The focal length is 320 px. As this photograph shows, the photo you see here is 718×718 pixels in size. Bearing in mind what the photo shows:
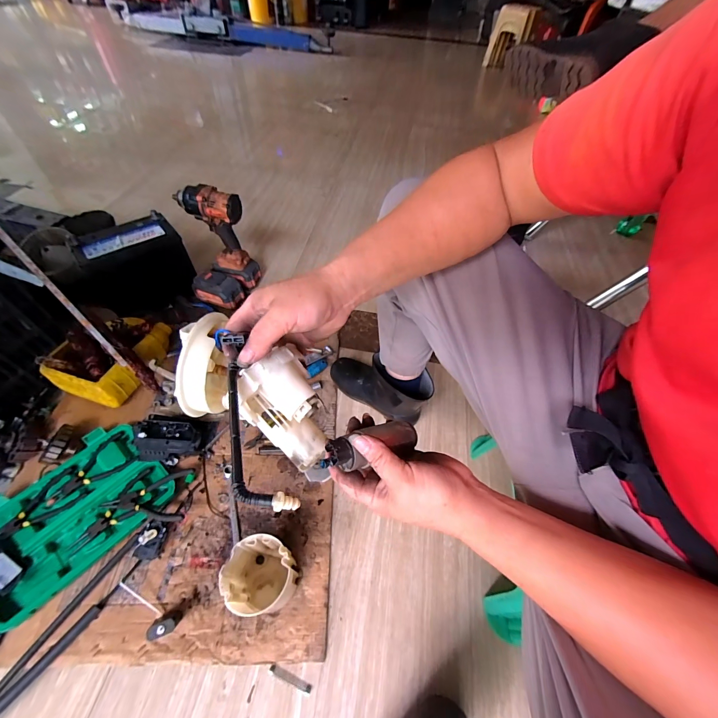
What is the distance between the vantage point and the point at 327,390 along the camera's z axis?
79.5 centimetres

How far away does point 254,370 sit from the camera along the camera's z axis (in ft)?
1.013

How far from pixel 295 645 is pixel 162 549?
0.289 m

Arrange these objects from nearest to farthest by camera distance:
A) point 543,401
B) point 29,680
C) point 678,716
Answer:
point 678,716 < point 543,401 < point 29,680

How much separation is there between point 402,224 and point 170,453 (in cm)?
62.7

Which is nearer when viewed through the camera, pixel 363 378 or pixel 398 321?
pixel 398 321

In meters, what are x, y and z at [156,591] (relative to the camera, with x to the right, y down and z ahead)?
(-0.349, 0.401, 0.555)

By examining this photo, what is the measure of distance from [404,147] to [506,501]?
6.839ft

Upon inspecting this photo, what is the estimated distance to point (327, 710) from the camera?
482mm

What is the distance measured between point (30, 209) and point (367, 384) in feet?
4.030

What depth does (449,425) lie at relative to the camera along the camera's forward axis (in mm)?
761

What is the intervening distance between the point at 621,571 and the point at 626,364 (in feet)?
0.645

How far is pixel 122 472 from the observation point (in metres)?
0.647

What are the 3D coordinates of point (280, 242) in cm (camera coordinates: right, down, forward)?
(-28.6, -42.8, 117.7)

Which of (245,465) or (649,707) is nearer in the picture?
(649,707)

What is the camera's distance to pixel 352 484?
0.301m

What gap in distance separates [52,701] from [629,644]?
2.514 ft

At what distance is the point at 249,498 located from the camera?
0.245 metres

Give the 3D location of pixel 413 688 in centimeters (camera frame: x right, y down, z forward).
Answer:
(8.4, 50.4, 49.1)

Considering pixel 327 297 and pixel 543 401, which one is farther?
pixel 543 401

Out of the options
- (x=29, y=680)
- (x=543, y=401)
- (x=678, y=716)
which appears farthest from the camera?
(x=29, y=680)

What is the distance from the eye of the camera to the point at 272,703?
0.482 m

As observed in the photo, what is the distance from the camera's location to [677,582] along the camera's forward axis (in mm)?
221
